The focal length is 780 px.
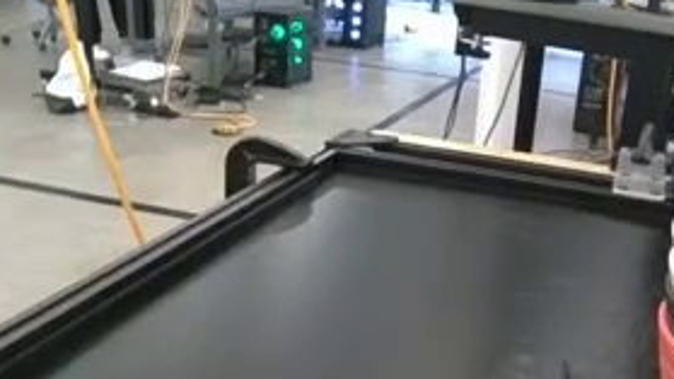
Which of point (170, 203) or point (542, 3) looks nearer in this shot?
point (542, 3)

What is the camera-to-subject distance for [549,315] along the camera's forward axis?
1.697ft

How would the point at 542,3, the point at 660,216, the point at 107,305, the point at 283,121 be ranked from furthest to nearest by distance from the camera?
the point at 283,121 > the point at 542,3 > the point at 660,216 > the point at 107,305

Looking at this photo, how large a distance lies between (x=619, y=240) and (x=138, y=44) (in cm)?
480.1

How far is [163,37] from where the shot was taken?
5168 millimetres

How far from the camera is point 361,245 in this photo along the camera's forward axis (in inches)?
24.70

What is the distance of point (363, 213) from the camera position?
701 mm

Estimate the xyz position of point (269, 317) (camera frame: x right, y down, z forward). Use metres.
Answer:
(-0.041, 0.082, 0.510)

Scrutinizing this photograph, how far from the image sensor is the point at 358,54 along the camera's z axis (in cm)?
597.5

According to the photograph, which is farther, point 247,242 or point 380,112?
point 380,112

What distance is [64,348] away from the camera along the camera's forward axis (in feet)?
1.531

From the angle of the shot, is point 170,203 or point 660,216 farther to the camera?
point 170,203

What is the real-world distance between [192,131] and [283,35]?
1.199 m

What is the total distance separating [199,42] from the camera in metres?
5.132

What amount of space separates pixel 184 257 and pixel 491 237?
0.248 metres

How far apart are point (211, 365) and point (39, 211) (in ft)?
9.573

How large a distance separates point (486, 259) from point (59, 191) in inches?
118.30

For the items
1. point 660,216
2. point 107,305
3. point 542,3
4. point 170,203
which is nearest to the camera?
point 107,305

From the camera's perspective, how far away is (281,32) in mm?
5232

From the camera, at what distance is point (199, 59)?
5.142 metres

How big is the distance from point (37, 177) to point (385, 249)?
3.182m

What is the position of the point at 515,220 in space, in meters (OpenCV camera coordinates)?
(0.162, 0.028, 0.696)

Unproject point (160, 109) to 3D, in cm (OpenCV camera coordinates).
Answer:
(-95.0, -43.0, 466.2)
